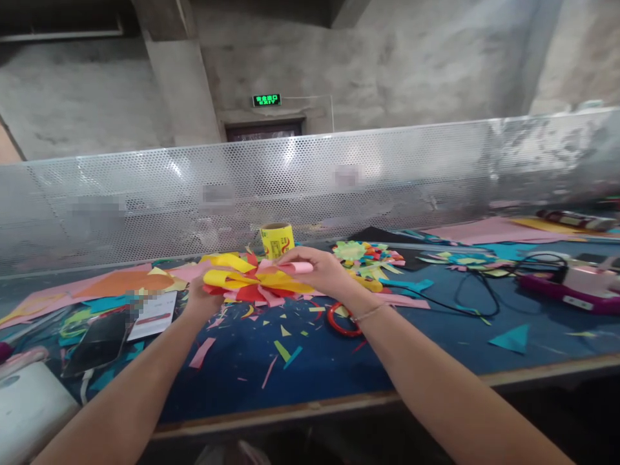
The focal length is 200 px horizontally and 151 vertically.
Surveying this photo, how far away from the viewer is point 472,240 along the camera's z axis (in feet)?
2.592

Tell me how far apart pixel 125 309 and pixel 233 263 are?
30.6 cm

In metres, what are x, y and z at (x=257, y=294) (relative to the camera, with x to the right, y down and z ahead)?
(-0.079, 0.126, 0.296)

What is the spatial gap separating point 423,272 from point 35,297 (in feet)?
3.463

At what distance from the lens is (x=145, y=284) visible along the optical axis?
0.472 m

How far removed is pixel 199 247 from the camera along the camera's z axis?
75.0cm

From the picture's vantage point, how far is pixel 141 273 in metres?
0.549

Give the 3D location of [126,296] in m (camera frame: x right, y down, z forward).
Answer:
(-0.453, 0.217, 0.410)

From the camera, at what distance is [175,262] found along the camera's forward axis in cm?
64.6

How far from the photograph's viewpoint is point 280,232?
1.725 feet

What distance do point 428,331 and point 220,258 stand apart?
1.233 ft

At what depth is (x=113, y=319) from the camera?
13.13 inches

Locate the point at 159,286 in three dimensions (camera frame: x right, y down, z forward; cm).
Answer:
(-39.5, 19.4, 46.0)

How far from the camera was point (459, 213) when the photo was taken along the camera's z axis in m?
1.064

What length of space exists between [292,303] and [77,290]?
0.630 metres

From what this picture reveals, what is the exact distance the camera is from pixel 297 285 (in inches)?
12.91

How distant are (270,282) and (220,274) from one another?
117 millimetres
